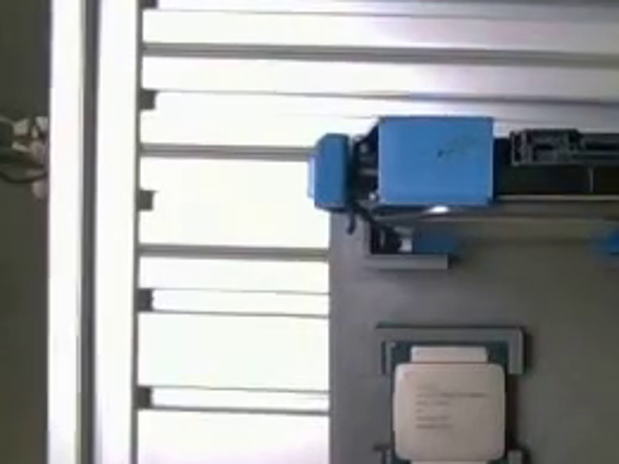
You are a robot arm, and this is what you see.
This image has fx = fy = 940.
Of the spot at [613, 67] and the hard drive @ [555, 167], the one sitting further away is the spot at [613, 67].
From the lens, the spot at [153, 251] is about thirty-nine centimetres away.
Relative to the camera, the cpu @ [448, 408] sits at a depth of thirty-five centimetres.
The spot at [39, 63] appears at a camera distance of one hundred twenty-five centimetres.
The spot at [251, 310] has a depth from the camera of thirty-eight centimetres.
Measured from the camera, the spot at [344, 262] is thirty-seven centimetres away.
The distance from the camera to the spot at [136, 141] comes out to thirty-nine centimetres.
